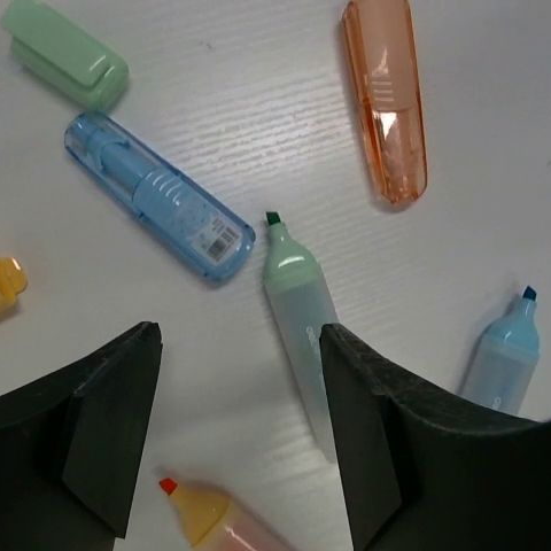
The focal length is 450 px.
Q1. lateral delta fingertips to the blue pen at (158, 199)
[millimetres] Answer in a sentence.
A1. Measured sideways from the fingers, the position of the blue pen at (158, 199) is 31 millimetres left.

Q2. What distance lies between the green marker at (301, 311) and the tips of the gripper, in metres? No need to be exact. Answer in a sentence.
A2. The distance separating the green marker at (301, 311) from the fingertips is 0.04 metres.

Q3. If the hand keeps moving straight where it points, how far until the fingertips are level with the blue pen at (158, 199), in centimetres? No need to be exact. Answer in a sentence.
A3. Depth-wise, along the approach, the blue pen at (158, 199) lies in front of the fingers by 5 centimetres.

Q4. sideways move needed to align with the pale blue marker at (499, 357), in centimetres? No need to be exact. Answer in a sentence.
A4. In the left-right direction, the pale blue marker at (499, 357) is displaced from the claw by 11 centimetres right.

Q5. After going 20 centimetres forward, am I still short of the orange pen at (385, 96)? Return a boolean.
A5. false

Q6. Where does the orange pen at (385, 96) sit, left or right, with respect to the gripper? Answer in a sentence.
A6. Relative to the end effector, the orange pen at (385, 96) falls on the right.

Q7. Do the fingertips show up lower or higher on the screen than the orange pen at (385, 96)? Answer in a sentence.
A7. The fingertips are lower in the shot.

